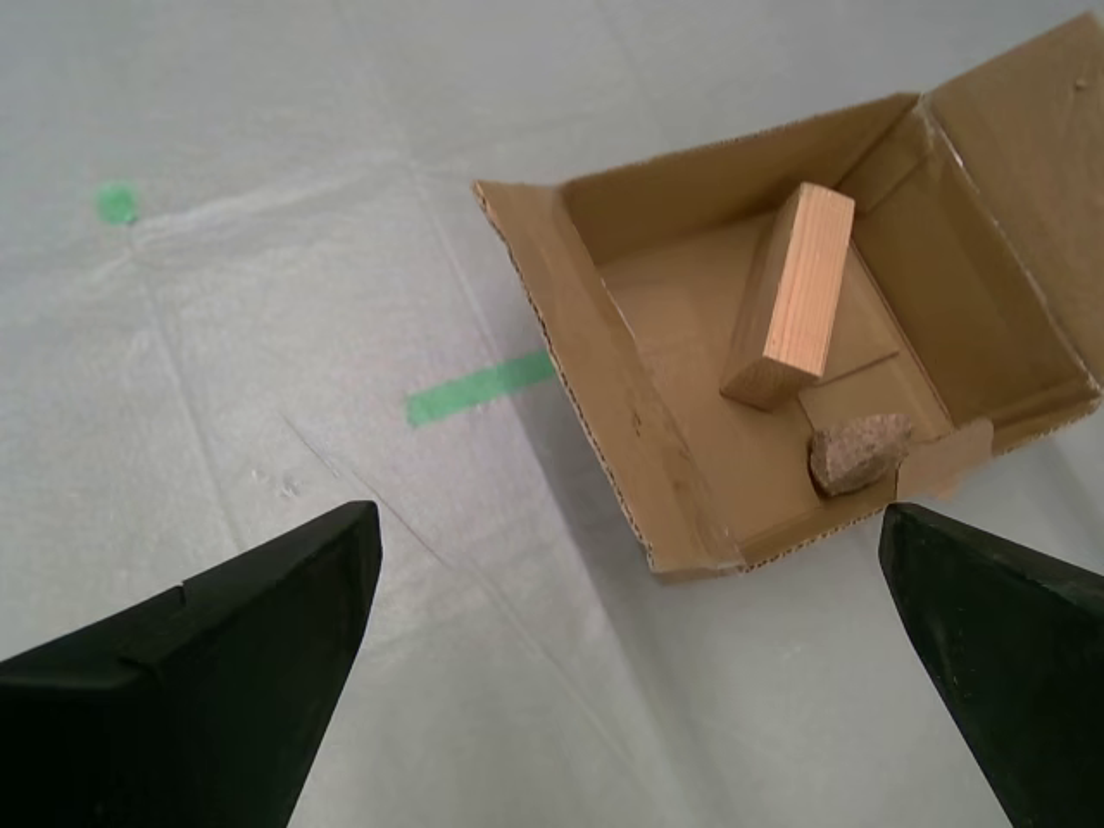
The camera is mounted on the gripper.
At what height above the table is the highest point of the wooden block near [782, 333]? 6.9 centimeters.
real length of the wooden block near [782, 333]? 13.9 centimeters.
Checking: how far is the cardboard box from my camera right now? 40.4 centimeters.
